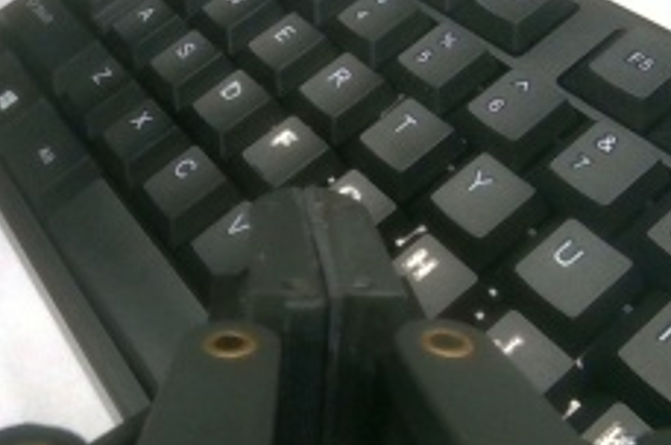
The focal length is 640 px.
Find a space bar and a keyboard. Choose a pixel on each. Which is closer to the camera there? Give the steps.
Space bar: at (147, 308), depth ≈ 11.9 cm
Keyboard: at (291, 39), depth ≈ 14.3 cm
Compare the depths: 11.9 < 14.3
Closer to the camera: space bar
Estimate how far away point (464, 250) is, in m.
0.111
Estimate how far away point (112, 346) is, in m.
0.120
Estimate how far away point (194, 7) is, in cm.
16.0
